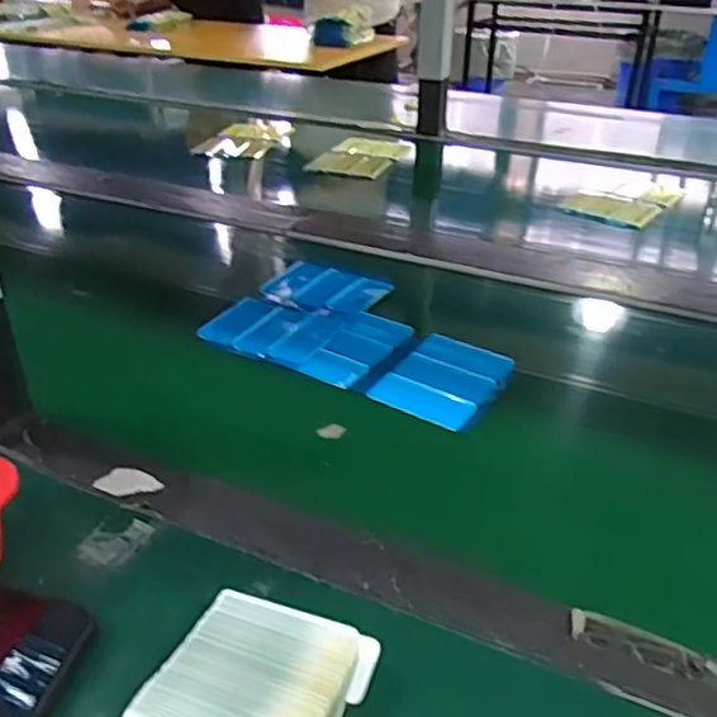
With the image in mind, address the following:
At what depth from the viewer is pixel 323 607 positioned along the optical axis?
15.81 inches

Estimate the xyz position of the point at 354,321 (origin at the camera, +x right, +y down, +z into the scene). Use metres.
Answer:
(-0.004, -0.036, 0.700)

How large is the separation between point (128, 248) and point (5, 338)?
929mm

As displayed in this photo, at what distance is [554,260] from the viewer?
1.410 metres

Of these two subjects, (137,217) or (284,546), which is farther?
(137,217)

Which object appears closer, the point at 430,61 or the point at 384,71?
the point at 430,61

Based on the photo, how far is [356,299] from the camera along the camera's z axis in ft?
2.391

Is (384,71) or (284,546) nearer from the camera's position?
(284,546)

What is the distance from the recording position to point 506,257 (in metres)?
1.437

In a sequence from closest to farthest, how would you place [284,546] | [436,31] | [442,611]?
[442,611] < [284,546] < [436,31]

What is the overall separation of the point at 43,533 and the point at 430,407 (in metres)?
0.293

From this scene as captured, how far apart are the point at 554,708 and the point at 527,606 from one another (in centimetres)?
6.9

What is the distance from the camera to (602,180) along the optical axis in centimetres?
180.6

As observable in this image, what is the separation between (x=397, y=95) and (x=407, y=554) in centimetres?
240.3

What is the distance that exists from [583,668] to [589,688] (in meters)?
0.011

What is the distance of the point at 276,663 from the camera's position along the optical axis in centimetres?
35.3

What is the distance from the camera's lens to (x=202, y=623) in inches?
14.66

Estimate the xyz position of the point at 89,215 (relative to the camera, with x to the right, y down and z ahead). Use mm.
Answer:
(-492, -261, 1312)

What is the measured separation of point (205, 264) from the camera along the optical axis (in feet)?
4.942

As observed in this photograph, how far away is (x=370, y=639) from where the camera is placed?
0.379 meters

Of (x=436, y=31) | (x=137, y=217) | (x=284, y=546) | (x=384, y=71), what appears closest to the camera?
(x=284, y=546)

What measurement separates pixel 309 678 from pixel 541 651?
4.93 inches

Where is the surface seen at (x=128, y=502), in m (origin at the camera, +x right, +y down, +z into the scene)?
(-0.153, 0.096, 0.476)
